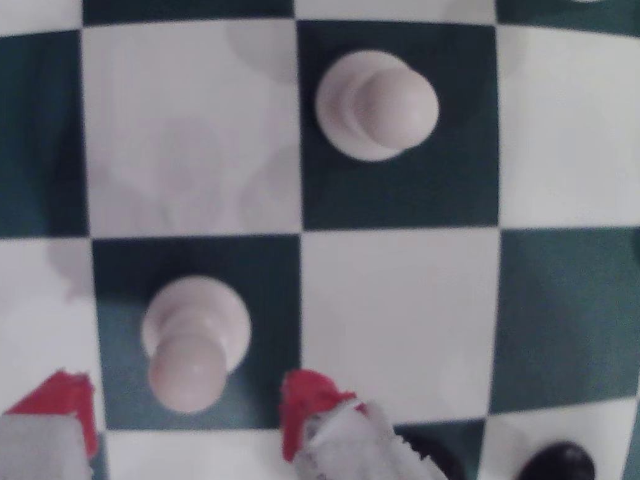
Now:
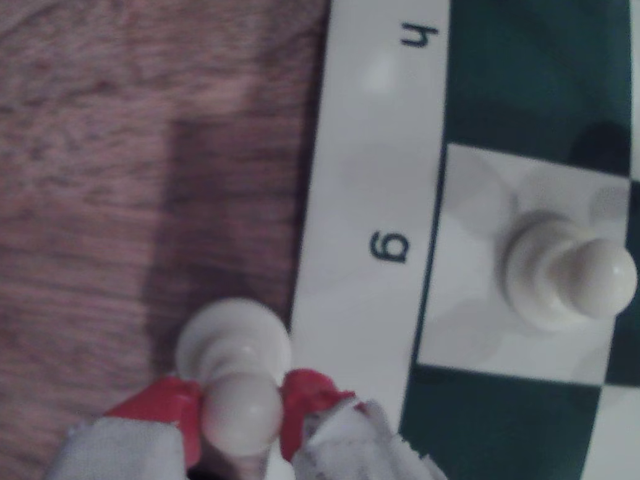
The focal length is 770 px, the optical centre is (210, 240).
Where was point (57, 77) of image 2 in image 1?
out of view
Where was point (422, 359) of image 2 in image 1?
out of view
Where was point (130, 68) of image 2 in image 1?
out of view
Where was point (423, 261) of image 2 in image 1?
out of view
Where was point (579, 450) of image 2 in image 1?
out of view
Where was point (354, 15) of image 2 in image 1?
out of view
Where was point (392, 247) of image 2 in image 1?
out of view
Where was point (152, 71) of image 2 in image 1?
out of view
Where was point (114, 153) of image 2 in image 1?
out of view
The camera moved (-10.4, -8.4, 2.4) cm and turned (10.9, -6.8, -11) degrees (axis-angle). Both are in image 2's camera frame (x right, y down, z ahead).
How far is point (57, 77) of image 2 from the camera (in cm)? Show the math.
In image 1: out of view, so can't triangulate
Depth by eye ≈ 13.8 cm
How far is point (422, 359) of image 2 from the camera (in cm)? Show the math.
In image 1: out of view, so can't triangulate
Depth by eye ≈ 12.5 cm
